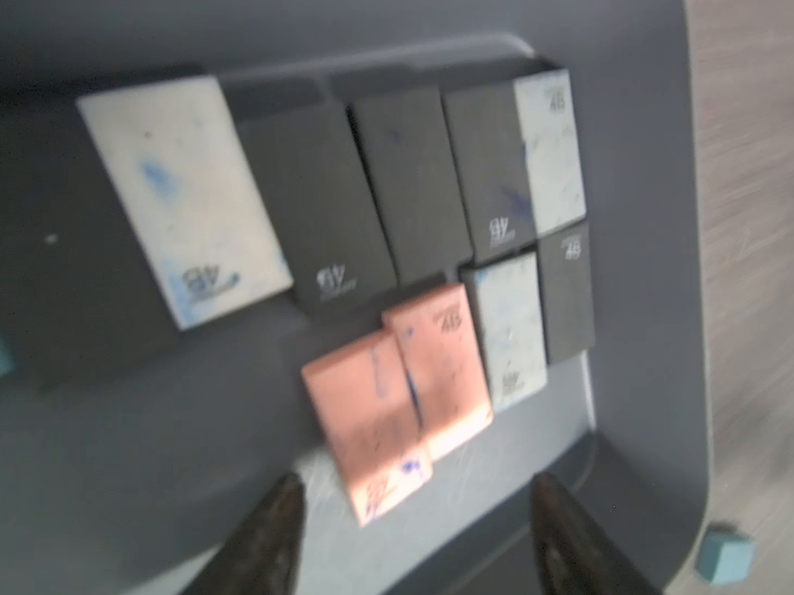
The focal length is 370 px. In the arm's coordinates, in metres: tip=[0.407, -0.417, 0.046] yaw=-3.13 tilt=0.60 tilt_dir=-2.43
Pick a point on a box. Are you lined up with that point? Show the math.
Box: pixel (399, 123)
Spot straight below the gripper: (397, 480)
Offset right in the picture ≈ 0.000 m
Offset up in the picture ≈ 0.090 m
Picture right, in the arm's axes = (cos(yaw), sin(yaw)) = (cos(-3.13), sin(-3.13)) = (-1.000, -0.012)
Picture up, in the arm's axes = (-sin(yaw), cos(yaw)) = (0.012, -1.000)
Move = offset right × picture right + offset up × picture up = 0.000 × (-1.000, -0.012) + 0.090 × (0.012, -1.000) = (0.001, -0.090) m
Target = tip + move = (0.407, -0.417) + (0.001, -0.090) = (0.408, -0.507) m
Length of the move = √(0.001² + (-0.090)²) = 0.090 m
Lined up (within 0.02 m)? 0.090 ≥ 0.02, so no
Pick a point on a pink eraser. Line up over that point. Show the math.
Pink eraser: pixel (355, 380)
Spot straight below the gripper: (397, 480)
Offset right in the picture ≈ -0.013 m
Offset up in the picture ≈ 0.029 m
Picture right, in the arm's axes = (cos(yaw), sin(yaw)) = (cos(-3.13), sin(-3.13)) = (-1.000, -0.012)
Picture up, in the arm's axes = (-sin(yaw), cos(yaw)) = (0.012, -1.000)
Move = offset right × picture right + offset up × picture up = -0.013 × (-1.000, -0.012) + 0.029 × (0.012, -1.000) = (0.013, -0.029) m
Target = tip + move = (0.407, -0.417) + (0.013, -0.029) = (0.420, -0.446) m
Length of the move = √(0.013² + (-0.029)²) = 0.032 m
Lined up to begin with (within 0.02 m)? 0.032 ≥ 0.02, so no
